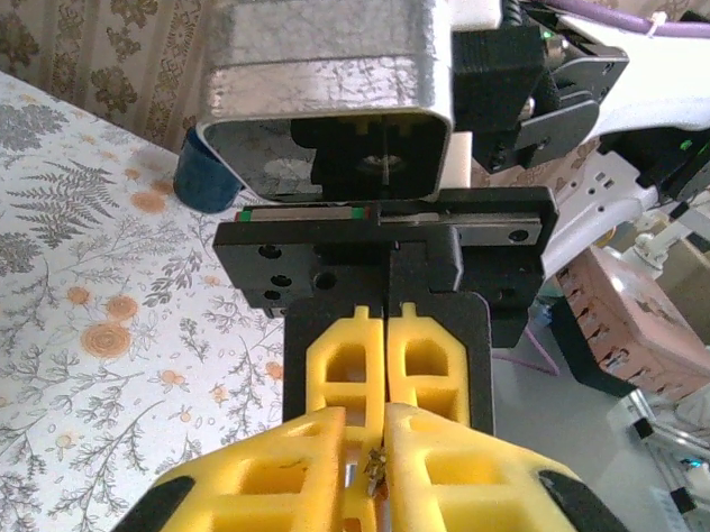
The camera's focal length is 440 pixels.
Q1. The padlock near x=376, y=468 vs the point at x=557, y=433, which is nearer the lens?
A1. the padlock near x=376, y=468

Q2. depth of the point at x=665, y=49
Roughly is fine.
A2. 26 centimetres

Q3. For this image, determine the depth of the point at x=488, y=111. Roughly is fine.
A3. 8 centimetres

Q4. Camera-to-point at x=443, y=411 range? Roughly is fine.
A4. 11 centimetres

Q5. From where the camera sits, does the point at x=285, y=419 lie nearer than the point at x=516, y=401?
A5. yep

Q6. camera to the point at x=540, y=278 distance pls
Roughly is fine.
A6. 14 centimetres

